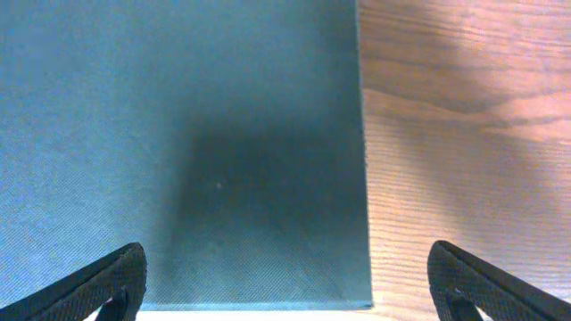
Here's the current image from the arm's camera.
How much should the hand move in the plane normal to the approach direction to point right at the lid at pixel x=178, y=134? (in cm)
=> 5.0 centimeters left, then 2.5 centimeters up
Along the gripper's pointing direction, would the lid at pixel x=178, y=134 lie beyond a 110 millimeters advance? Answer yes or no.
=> no
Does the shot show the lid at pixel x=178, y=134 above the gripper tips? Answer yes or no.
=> yes
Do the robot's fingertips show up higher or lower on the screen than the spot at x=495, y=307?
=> higher
